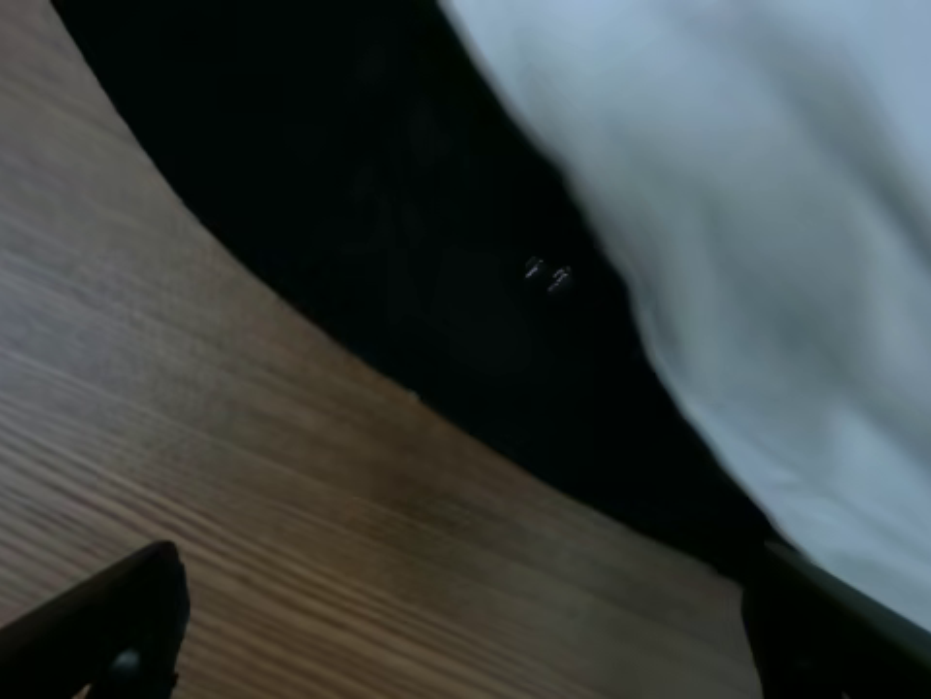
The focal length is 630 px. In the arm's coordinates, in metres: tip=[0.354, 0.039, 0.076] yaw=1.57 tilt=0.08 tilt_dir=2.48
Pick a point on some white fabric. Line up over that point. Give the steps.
White fabric: at (821, 152)
Spot straight below the gripper: (451, 351)
Error right in the picture ≈ 0.093 m
Error up in the picture ≈ 0.054 m
Picture right, in the arm's axes = (cos(yaw), sin(yaw)) = (cos(1.57), sin(1.57)) = (0.001, 1.000)
Picture up, in the arm's axes = (-sin(yaw), cos(yaw)) = (-1.000, 0.001)
Move = error right · picture right + error up · picture up = 0.093 · (0.001, 1.000) + 0.054 · (-1.000, 0.001) = (-0.054, 0.093) m
Goal = tip + move = (0.354, 0.039) + (-0.054, 0.093) = (0.300, 0.132) m
Distance to move = √((-0.054)² + 0.093²) = 0.108 m
Lined up before the move (within 0.02 m)? 0.108 ≥ 0.02, so no
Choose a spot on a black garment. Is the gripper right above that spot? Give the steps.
Black garment: at (328, 136)
Spot straight below the gripper: (451, 351)
Error right in the picture ≈ -0.030 m
Error up in the picture ≈ 0.057 m
Picture right, in the arm's axes = (cos(yaw), sin(yaw)) = (cos(1.57), sin(1.57)) = (0.001, 1.000)
Picture up, in the arm's axes = (-sin(yaw), cos(yaw)) = (-1.000, 0.001)
Move = error right · picture right + error up · picture up = -0.030 · (0.001, 1.000) + 0.057 · (-1.000, 0.001) = (-0.057, -0.030) m
Goal = tip + move = (0.354, 0.039) + (-0.057, -0.030) = (0.297, 0.009) m
Distance to move = √((-0.057)² + (-0.030)²) = 0.064 m
Lined up (within 0.02 m)? 0.064 ≥ 0.02, so no
